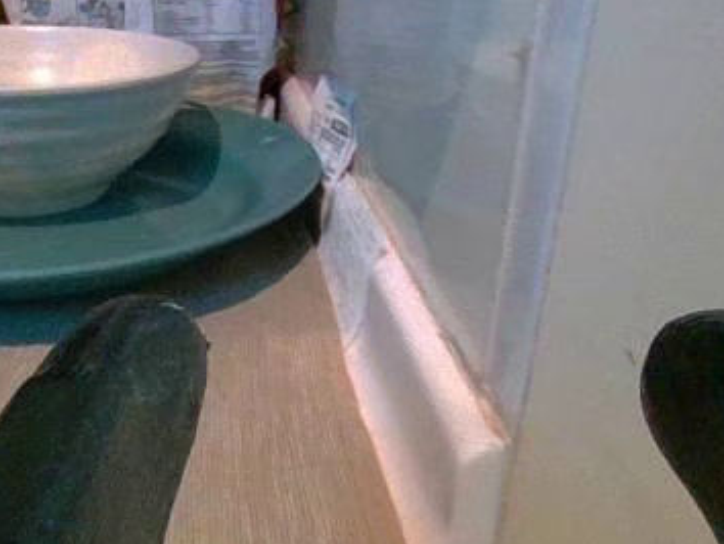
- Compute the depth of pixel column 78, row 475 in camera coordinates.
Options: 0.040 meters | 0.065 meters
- 0.065 meters
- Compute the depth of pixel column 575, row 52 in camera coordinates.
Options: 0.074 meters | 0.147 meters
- 0.147 meters
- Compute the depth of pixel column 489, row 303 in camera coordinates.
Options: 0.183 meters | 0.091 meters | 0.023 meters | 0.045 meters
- 0.183 meters
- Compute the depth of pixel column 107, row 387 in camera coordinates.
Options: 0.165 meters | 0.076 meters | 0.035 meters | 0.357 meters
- 0.076 meters
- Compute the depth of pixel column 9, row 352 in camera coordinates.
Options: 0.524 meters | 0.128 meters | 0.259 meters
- 0.259 meters
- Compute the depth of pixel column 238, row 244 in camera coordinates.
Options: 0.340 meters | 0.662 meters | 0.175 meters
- 0.340 meters
